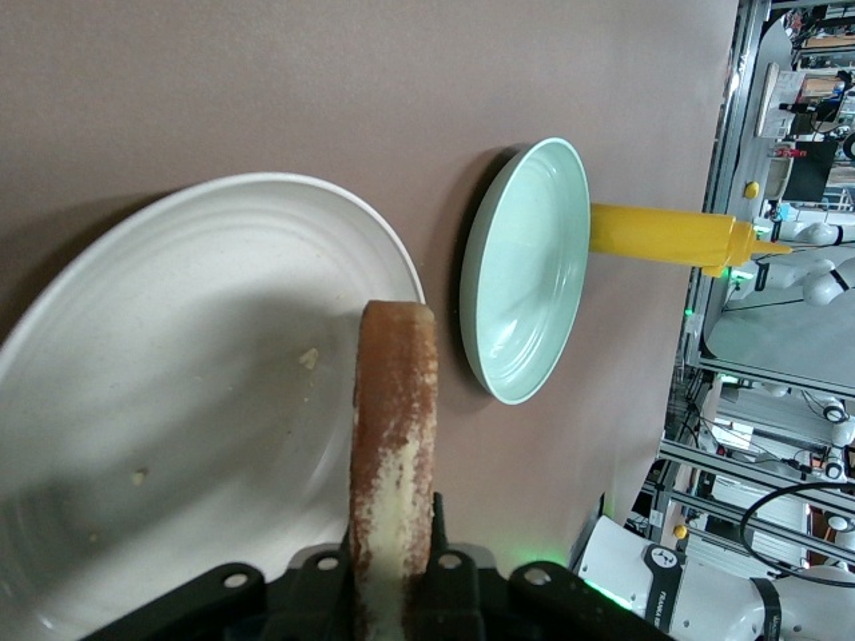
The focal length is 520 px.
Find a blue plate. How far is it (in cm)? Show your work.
Pixel: (527, 247)
Edge pixels: (501, 401), (545, 140)
Size in the image = √((545 − 501)² + (401 − 140)²) = 265 px
Real size ≈ 19.0 cm
Distance from the camera = focal length × real size ÷ size in the image = 520 × 19.0 ÷ 265 = 37.3 cm
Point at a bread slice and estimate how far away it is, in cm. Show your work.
Pixel: (396, 359)
Edge pixels: (350, 469), (431, 473)
Size in the image = √((431 − 350)² + (473 − 469)²) = 81 px
Real size ≈ 1.7 cm
Distance from the camera = focal length × real size ÷ size in the image = 520 × 1.7 ÷ 81 = 10.9 cm
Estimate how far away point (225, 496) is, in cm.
20.6
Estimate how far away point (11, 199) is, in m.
0.139
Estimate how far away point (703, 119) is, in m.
0.975
